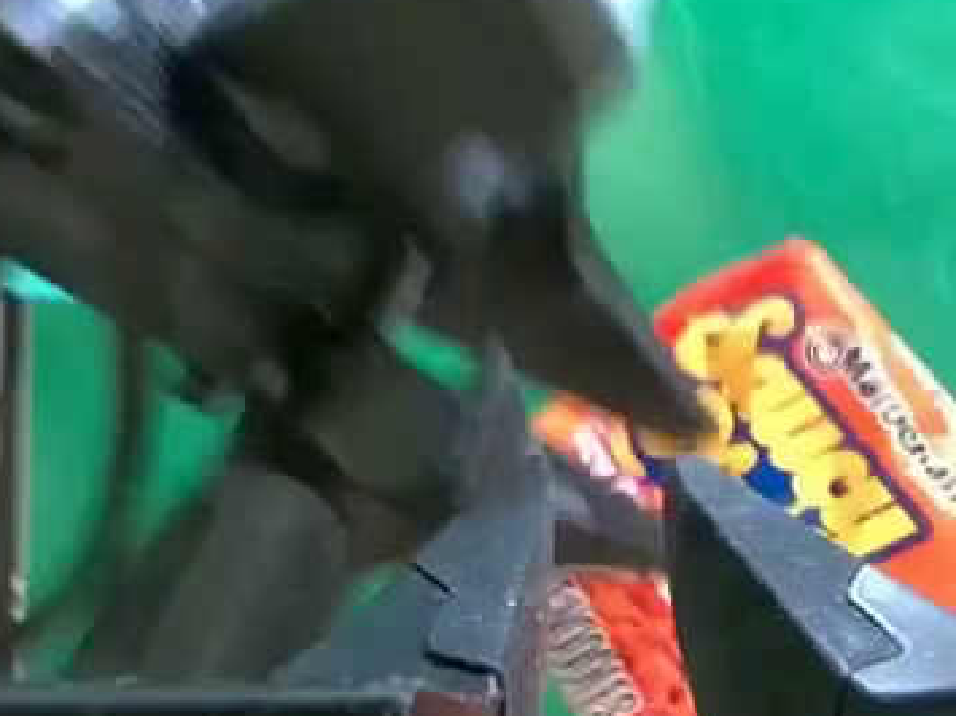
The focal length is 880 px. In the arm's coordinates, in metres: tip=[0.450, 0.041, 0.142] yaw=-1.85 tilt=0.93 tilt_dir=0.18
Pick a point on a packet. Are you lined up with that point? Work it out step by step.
Packet: at (900, 507)
Where the gripper would land, going straight down: (866, 637)
Offset right in the image ≈ 0.019 m
Offset up in the image ≈ 0.019 m
Image right, in the arm's axes = (cos(yaw), sin(yaw)) = (cos(-1.85), sin(-1.85)) = (-0.276, -0.961)
Image up, in the arm's axes = (-sin(yaw), cos(yaw)) = (0.961, -0.276)
Move = offset right × image right + offset up × image up = 0.019 × (-0.276, -0.961) + 0.019 × (0.961, -0.276) = (0.013, -0.024) m
New position = tip + move = (0.450, 0.041) + (0.013, -0.024) = (0.463, 0.017) m
Distance to move = √(0.013² + (-0.024)²) = 0.027 m
Lined up (within 0.02 m)? 0.027 ≥ 0.02, so no
